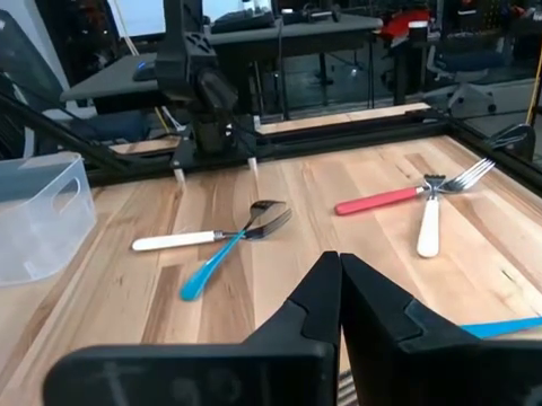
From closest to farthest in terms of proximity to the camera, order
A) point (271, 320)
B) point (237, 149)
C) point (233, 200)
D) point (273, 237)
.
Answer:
point (271, 320) → point (273, 237) → point (233, 200) → point (237, 149)

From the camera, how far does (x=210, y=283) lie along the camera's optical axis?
33.5 centimetres

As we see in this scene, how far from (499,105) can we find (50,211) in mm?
3514

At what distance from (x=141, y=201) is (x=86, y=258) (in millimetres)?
121

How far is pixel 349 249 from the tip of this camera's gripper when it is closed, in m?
0.246

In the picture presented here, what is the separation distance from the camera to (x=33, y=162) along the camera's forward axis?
0.519 meters

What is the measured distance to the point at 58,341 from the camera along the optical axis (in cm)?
30.4

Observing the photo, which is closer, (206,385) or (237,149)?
(206,385)

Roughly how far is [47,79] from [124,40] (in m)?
1.017

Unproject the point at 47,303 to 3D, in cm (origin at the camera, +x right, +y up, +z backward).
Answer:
(-19.8, -9.1, -34.6)

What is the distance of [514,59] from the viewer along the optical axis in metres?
3.061

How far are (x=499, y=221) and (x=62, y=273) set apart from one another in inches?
17.35

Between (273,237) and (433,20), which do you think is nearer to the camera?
(273,237)

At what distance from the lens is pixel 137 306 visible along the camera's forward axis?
1.063 feet

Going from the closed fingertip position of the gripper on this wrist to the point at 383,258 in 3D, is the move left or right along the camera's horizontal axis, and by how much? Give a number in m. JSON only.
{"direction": "right", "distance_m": 0.082}

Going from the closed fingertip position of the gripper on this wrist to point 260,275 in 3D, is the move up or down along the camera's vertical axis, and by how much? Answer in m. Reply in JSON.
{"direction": "down", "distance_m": 0.047}

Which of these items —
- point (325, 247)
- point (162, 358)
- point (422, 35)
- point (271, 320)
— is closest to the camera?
point (162, 358)

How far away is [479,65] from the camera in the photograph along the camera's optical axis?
9.300ft

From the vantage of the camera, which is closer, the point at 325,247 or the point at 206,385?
the point at 206,385

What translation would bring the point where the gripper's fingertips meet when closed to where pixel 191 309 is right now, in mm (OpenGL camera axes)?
(-87, -70, -203)

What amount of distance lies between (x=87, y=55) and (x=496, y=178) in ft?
12.287

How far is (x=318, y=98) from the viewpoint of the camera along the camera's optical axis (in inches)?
138.88

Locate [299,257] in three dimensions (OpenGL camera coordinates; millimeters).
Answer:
(28, -52, -348)

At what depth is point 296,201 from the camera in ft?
1.456

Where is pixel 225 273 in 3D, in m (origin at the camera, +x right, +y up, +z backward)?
(-0.041, -0.065, -0.345)

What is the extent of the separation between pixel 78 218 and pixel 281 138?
0.314 meters

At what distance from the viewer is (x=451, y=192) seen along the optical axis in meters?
0.407
